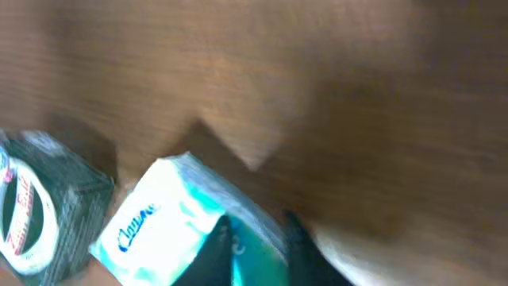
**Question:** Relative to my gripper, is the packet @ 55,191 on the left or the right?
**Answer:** left

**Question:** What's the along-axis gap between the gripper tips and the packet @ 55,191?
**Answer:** 2.5 centimeters

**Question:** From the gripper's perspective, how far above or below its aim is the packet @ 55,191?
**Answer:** 0.2 centimeters up

